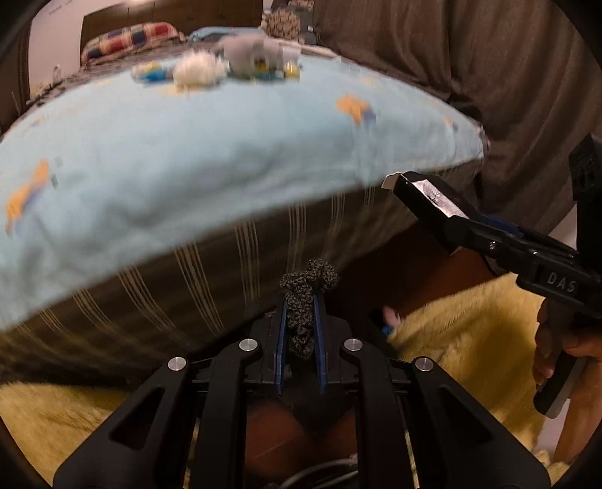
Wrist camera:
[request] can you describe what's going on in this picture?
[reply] a gripper in front is holding a dark, bumpy, textured thing next to a bed with a light blue cover. on the right, a hand is holding a second black gripper with a dark boxy item in its jaws. there are some soft-looking items and a checked pillow on the bed, and fuzzy yellow fabric below.
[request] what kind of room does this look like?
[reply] a bedroom
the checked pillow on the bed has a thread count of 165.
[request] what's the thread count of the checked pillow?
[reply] 165
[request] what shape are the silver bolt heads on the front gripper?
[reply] they're round.
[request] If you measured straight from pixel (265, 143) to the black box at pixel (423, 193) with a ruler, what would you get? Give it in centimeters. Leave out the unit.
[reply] 11.6
